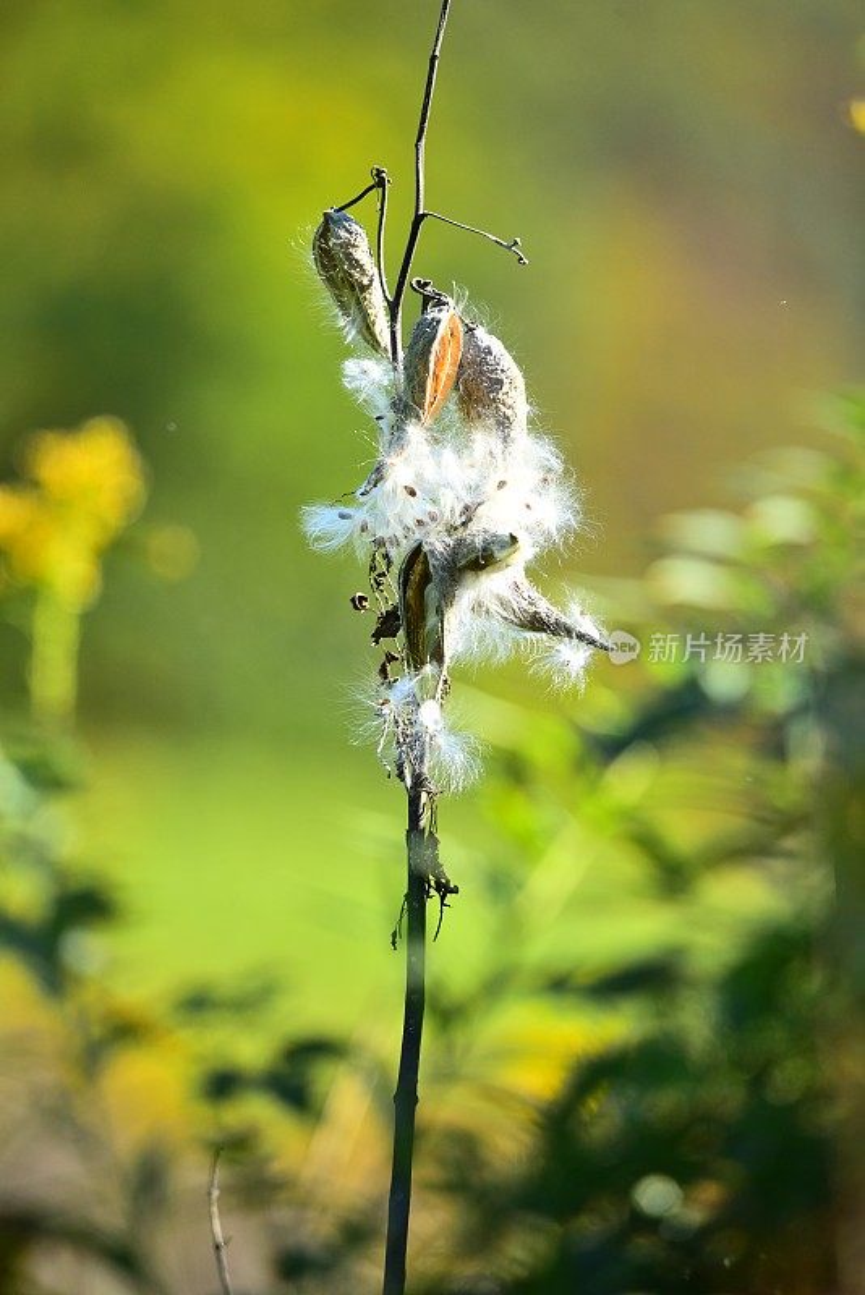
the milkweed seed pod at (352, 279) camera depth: 108 cm
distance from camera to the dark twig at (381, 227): 109 cm
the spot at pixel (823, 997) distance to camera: 151 cm
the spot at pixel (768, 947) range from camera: 154 cm
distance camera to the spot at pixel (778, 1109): 152 cm
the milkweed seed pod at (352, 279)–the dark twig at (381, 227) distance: 3 cm
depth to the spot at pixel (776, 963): 153 cm
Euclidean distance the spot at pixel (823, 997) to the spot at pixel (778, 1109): 9 cm
